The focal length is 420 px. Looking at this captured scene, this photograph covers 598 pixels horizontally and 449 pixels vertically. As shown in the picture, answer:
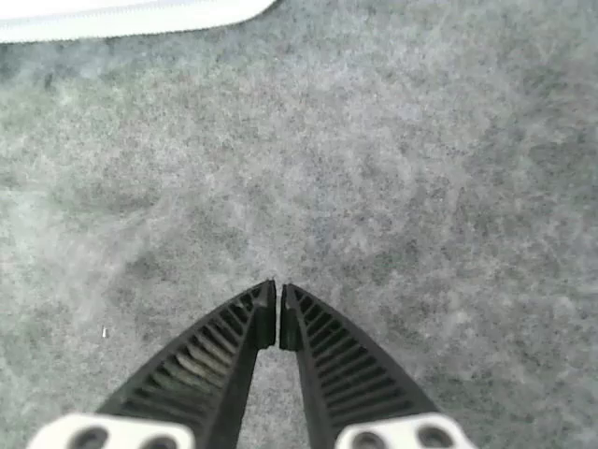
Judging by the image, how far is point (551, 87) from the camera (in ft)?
0.432

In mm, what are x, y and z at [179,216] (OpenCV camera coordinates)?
(-43, -3, 142)

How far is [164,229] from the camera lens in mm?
142

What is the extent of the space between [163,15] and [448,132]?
0.106 meters

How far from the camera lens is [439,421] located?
7.6 cm

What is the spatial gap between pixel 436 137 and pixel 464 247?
3.5 cm

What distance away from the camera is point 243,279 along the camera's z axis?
138 mm

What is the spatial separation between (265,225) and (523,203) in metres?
0.080

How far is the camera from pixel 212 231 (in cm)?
14.0

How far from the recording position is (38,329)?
145mm

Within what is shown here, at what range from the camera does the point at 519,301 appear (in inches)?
4.99

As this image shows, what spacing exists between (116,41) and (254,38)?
50 mm

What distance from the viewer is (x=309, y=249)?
0.446 ft

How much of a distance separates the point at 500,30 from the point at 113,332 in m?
0.160

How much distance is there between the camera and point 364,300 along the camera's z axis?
0.434ft

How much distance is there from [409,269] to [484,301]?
0.078ft

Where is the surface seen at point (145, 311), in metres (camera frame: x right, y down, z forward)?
(-0.054, 0.029, 0.141)

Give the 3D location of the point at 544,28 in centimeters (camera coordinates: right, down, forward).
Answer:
(7.5, -6.2, 13.4)
